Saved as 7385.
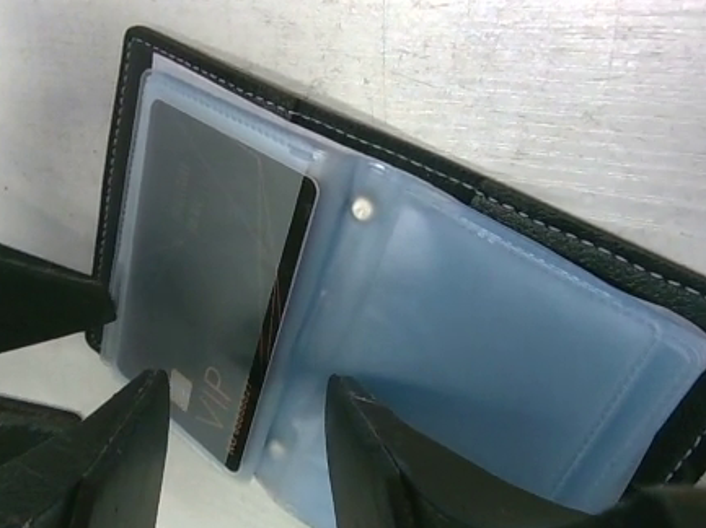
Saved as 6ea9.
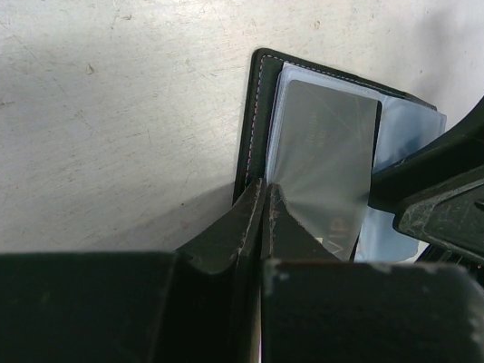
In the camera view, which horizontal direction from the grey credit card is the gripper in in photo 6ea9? left
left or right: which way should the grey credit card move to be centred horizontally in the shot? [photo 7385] right
